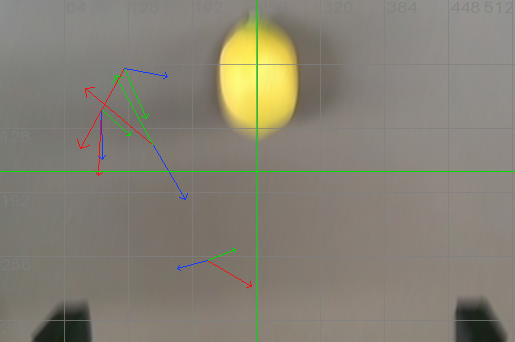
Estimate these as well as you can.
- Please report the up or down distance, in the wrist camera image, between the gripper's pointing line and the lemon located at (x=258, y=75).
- up 0.035 meters
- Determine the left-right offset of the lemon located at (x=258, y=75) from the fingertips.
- left 0.029 meters
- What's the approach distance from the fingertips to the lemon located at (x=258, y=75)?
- 0.301 meters
